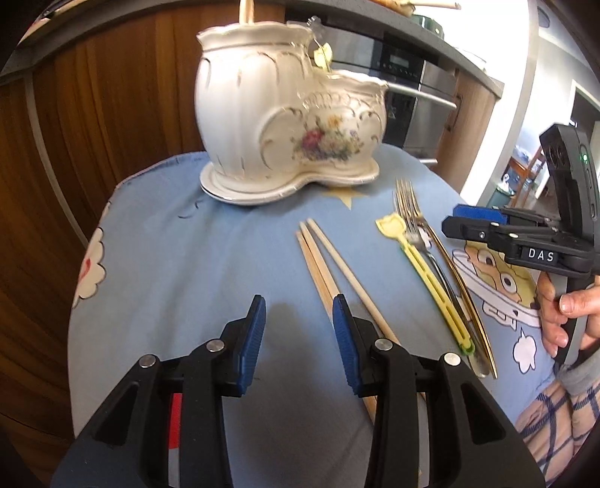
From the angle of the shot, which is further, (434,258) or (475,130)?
(475,130)

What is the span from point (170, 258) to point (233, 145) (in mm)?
92

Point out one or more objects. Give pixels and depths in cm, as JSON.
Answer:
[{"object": "yellow plastic utensil", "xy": [424, 274], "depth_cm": 15.6}, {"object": "cream double-pot ceramic utensil holder", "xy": [285, 138], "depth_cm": 15.2}]

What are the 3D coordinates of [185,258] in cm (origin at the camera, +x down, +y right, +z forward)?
(0.8, -7.9, 15.1)

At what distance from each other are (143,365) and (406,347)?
0.449ft

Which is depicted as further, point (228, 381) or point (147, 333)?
point (147, 333)

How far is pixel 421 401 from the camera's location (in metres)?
0.095

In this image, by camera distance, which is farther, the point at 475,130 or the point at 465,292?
the point at 475,130

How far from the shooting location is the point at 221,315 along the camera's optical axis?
4.99 inches

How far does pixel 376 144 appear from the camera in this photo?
191 millimetres

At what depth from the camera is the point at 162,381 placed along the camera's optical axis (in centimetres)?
6.1

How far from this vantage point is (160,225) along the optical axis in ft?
0.554

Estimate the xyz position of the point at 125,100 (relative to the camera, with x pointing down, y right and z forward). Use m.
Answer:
(-0.237, -0.279, 0.240)

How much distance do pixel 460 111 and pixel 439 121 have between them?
0.447 feet

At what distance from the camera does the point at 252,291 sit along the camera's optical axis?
141 mm

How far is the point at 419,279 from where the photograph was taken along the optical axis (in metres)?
0.158

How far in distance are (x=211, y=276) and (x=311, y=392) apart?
0.094 metres

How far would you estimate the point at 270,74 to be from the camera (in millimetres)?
114
